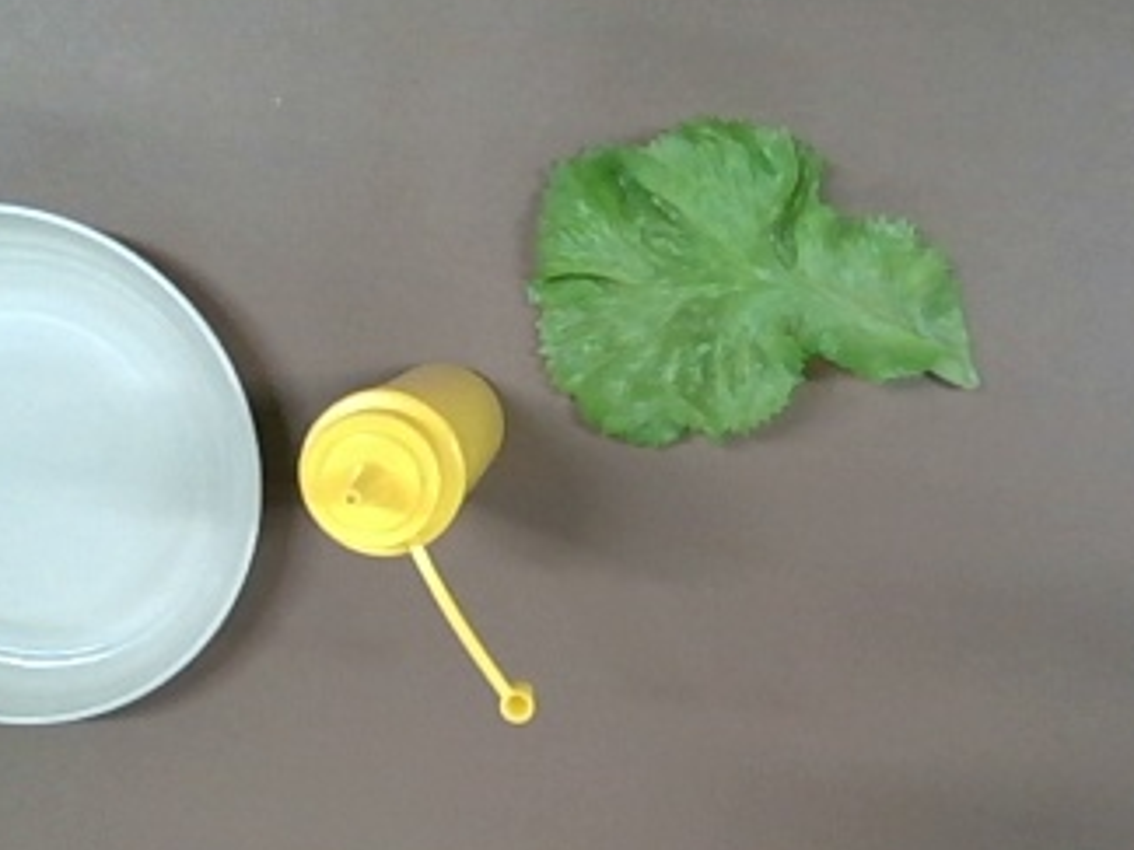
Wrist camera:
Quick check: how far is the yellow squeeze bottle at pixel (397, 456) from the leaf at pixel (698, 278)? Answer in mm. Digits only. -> 170
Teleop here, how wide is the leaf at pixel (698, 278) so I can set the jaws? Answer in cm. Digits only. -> 14.1
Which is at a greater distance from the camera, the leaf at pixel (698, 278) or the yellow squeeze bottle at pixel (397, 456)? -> leaf
